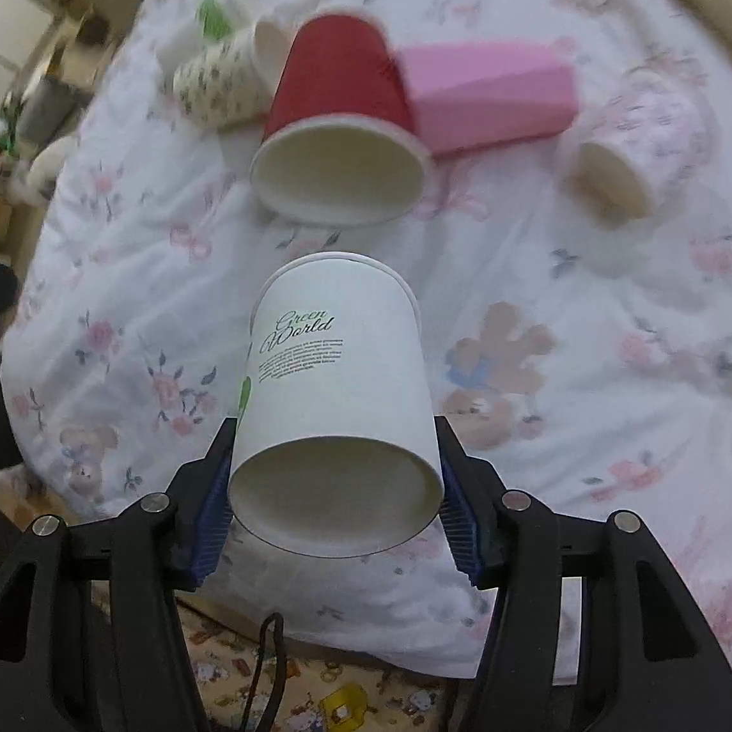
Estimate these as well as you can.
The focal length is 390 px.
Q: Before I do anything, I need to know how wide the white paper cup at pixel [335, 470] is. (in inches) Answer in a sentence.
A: Width-wise, the white paper cup at pixel [335, 470] comes in at 1.9 in.
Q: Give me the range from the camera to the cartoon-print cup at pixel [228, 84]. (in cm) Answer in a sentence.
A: In camera coordinates, the cartoon-print cup at pixel [228, 84] has a depth of 19.5 cm.
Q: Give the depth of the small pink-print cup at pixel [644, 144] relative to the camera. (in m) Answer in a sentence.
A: The z-distance from the camera to the small pink-print cup at pixel [644, 144] is 0.128 m.
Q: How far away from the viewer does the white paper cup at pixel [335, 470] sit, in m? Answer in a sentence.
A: The white paper cup at pixel [335, 470] lies at roughly 0.087 m from the camera.
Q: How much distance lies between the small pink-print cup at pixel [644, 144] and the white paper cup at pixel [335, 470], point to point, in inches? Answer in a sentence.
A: The direct distance between the small pink-print cup at pixel [644, 144] and the white paper cup at pixel [335, 470] works out to 7.6 in.
